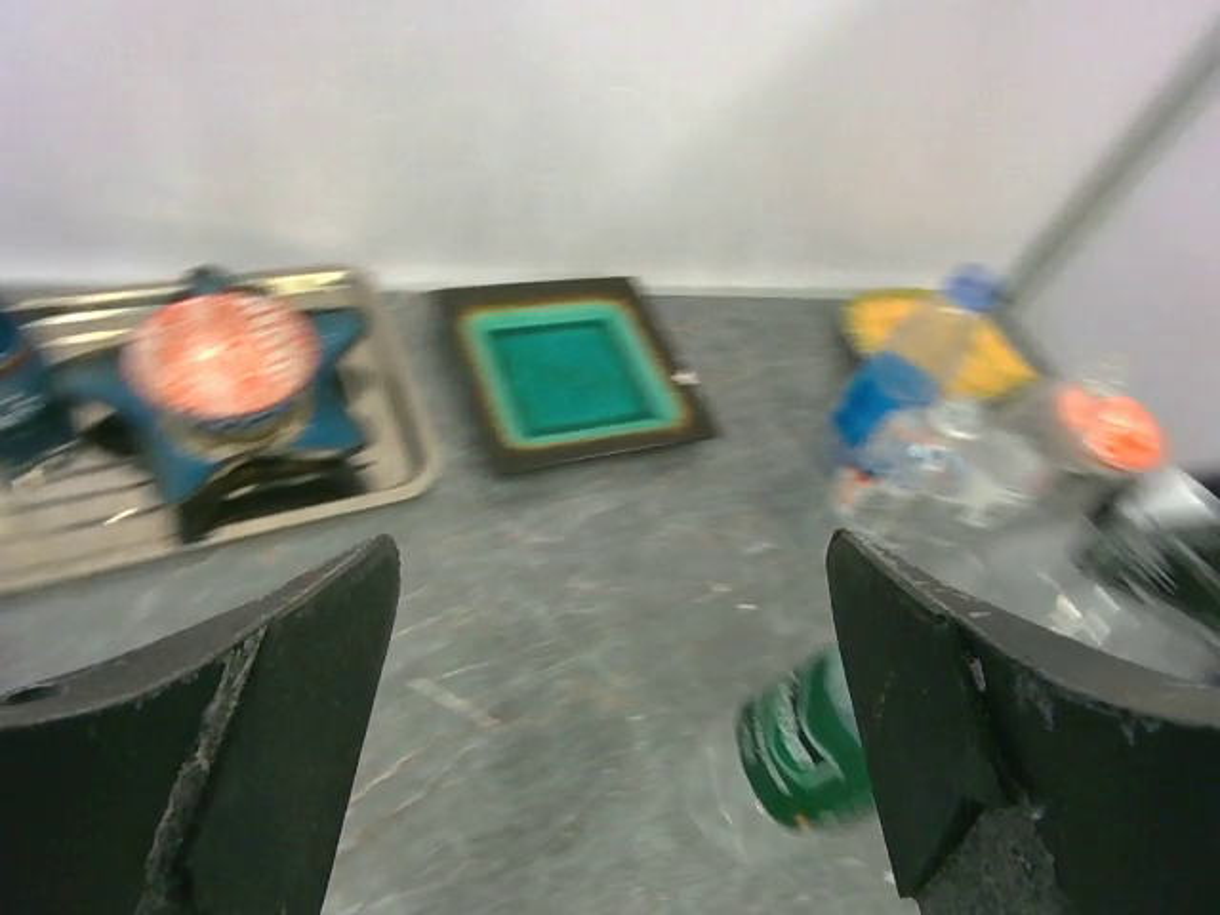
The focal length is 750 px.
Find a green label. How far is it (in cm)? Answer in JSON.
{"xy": [797, 738], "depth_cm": 27.3}
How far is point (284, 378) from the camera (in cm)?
53.7
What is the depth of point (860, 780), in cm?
26.0
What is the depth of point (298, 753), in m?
0.10
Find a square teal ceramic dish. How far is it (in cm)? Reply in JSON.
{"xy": [574, 372], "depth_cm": 66.4}
